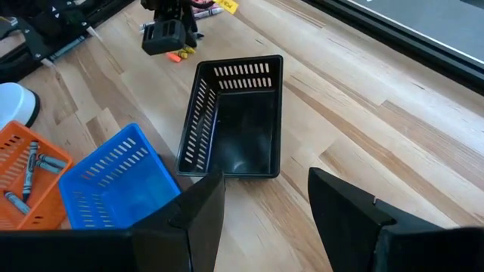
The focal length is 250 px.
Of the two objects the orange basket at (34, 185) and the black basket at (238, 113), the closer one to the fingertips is the black basket.
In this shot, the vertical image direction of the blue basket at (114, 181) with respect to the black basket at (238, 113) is down.
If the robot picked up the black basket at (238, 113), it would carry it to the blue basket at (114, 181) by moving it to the left in the frame.
